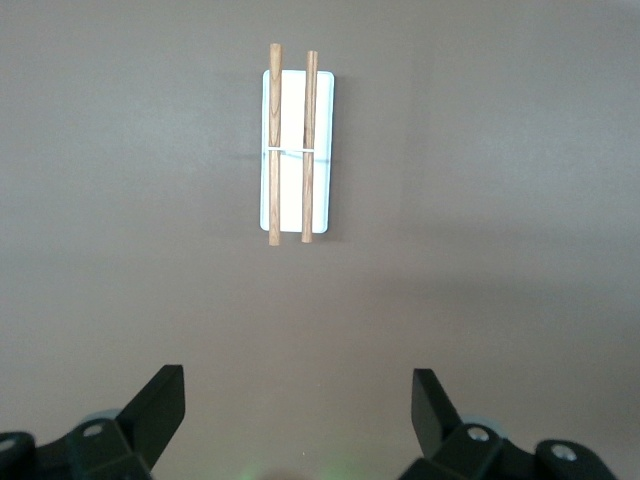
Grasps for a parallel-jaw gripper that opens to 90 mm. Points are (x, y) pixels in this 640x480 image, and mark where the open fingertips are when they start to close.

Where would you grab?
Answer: [[263, 150], [292, 151]]

